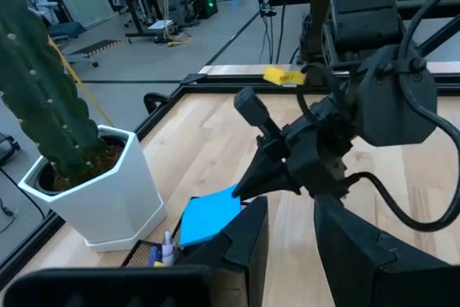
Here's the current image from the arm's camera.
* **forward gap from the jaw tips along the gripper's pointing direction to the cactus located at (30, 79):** 7.0 in
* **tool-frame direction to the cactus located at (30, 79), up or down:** up
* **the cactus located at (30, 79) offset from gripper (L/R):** 9.3 in left
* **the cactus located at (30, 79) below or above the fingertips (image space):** above
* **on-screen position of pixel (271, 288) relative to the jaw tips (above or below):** below
